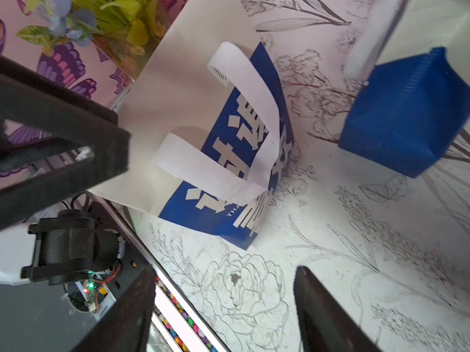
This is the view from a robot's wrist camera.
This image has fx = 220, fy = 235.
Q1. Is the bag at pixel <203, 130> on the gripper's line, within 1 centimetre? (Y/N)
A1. N.

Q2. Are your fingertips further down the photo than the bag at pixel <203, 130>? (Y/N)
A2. Y.

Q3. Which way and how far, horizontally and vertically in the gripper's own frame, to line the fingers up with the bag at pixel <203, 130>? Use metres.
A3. left: 0.018, up: 0.024

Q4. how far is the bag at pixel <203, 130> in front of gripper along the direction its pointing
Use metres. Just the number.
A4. 0.105

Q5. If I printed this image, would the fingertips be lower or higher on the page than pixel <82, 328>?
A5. Higher.

